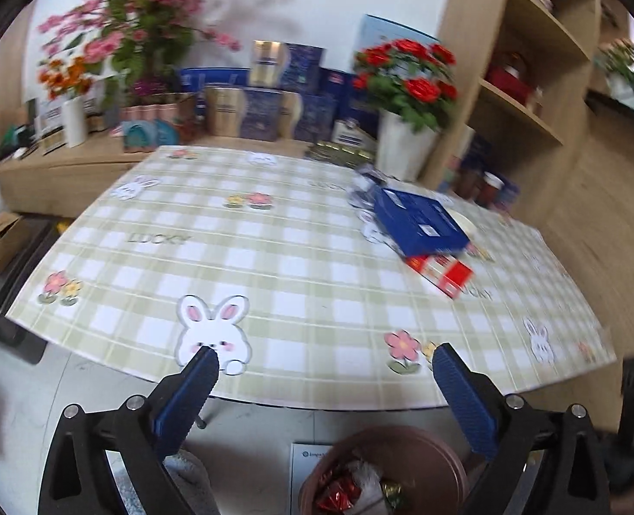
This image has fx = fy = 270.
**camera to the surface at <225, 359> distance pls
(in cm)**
21.8 centimetres.

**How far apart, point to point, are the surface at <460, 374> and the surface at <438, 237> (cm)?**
32.2 centimetres.

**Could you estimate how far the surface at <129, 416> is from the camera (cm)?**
5.3 centimetres.

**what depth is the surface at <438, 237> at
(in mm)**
366 millimetres.

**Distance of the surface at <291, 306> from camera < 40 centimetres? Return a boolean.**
True

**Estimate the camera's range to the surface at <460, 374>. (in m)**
0.080 metres.

